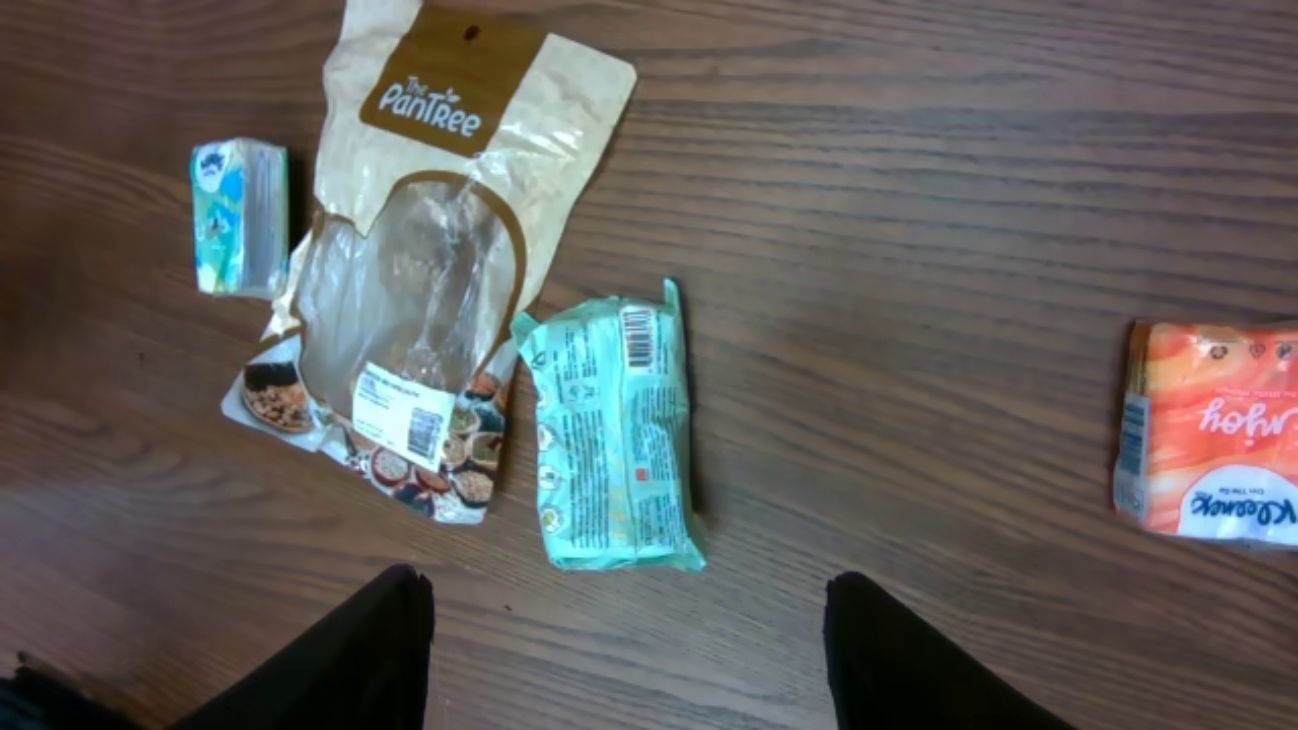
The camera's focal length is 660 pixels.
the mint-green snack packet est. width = 67 millimeters
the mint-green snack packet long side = 118 millimeters
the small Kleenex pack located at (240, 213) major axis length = 75 millimeters
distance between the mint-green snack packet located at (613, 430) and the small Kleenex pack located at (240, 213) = 206 millimeters
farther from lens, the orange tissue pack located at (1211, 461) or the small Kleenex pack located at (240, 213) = The small Kleenex pack
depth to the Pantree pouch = 291 millimeters
